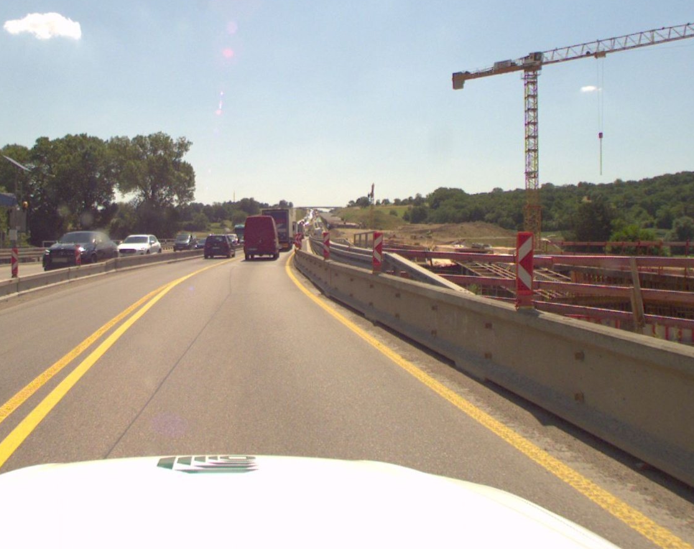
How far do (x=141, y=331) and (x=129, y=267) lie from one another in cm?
1674

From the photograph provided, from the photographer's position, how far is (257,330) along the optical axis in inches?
364

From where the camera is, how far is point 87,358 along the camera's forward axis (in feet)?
22.5

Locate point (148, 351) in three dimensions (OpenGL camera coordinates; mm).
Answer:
(-2533, -993, -7443)

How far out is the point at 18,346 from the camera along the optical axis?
24.5 ft

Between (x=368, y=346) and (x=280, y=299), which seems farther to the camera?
(x=280, y=299)

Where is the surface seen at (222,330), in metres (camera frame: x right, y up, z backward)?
(-1.93, -0.86, -9.21)

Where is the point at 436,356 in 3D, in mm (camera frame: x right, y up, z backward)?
(974, -955, -7807)

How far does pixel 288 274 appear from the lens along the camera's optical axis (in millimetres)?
21719

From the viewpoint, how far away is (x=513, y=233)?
605 cm

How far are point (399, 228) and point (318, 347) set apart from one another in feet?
11.1

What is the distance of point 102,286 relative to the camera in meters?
16.9

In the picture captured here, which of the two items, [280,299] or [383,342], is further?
[280,299]

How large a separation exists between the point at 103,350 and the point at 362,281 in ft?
18.3

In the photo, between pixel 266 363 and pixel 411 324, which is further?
pixel 411 324

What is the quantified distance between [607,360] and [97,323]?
7615 millimetres

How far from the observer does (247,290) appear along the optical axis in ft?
51.8

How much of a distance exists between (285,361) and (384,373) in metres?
1.15

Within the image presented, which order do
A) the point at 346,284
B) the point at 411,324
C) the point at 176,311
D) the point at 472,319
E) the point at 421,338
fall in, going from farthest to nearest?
the point at 346,284
the point at 176,311
the point at 411,324
the point at 421,338
the point at 472,319

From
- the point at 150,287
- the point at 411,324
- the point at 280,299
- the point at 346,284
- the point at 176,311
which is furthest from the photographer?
the point at 150,287

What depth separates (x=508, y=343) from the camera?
6.33 meters

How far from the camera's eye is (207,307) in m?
12.2

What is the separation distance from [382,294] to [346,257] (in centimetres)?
626
